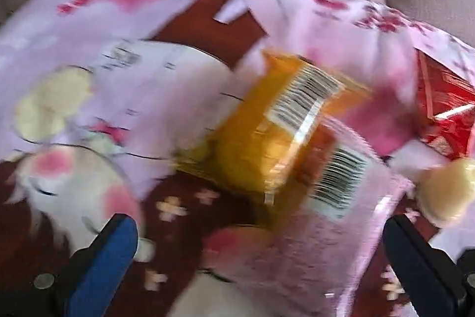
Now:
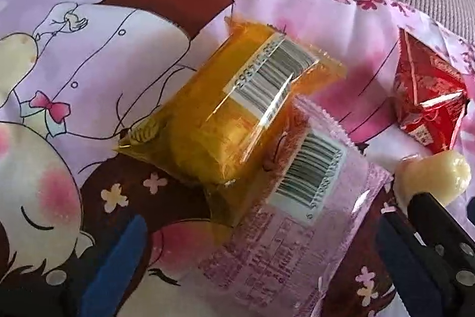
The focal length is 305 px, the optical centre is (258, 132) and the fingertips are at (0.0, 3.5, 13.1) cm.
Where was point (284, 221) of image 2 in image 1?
[318, 221]
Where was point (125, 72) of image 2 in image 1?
[175, 100]
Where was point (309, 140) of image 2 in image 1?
[338, 154]
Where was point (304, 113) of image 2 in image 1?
[333, 131]
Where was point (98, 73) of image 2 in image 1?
[151, 102]
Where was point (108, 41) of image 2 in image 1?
[157, 73]
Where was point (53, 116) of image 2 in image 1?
[112, 139]
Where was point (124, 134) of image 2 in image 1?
[178, 154]
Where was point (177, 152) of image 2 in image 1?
[226, 168]
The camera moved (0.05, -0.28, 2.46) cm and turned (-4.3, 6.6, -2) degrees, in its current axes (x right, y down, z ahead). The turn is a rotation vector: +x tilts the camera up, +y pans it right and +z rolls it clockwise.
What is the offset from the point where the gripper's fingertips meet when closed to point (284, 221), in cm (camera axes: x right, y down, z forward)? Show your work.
In image 1: (318, 221)
Lens distortion: small
With the camera's turn undone = (318, 221) rotated by (4.3, -6.6, 2) degrees = (279, 197)
Disparity in y = 197 − 221 = -24 px
Pixels from centre = 197 − 132 = 65 px
Depth = (focal length × move down − pixels from centre × move ahead) ÷ disparity = (305 × (-0.28) − 65 × 2.46) ÷ (-24) = (-85.4 − 159.9) ÷ (-24) = -245.3 ÷ (-24) = 10.2 cm
Right of the camera = (x − centre x) × depth ÷ focal length = (284 − 258) × 10.2 ÷ 305 = 0.9 cm
Down from the camera = (y − centre y) × depth ÷ focal length = (221 − 132) × 10.2 ÷ 305 = 3.0 cm
Offset = (right, down, depth) − fingertips = (0.9, 3.0, 10.2) − (0.0, 3.5, 13.1) = (0.9, -0.5, -2.9) cm
If I closed now, would that point be between the fingertips? maybe
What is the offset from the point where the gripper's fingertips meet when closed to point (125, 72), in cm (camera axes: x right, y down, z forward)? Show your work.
In image 1: (175, 100)
Lens distortion: too large to triangulate
Depth by eye ≈ 15.0 cm
Right of the camera ≈ -7.1 cm
Down from the camera ≈ -3.2 cm
Offset = (right, down, depth) − fingertips = (-7.1, -3.2, 15.0) − (0.0, 3.5, 13.1) = (-7.1, -6.7, 1.9) cm
If I closed now, would that point be between the fingertips? no
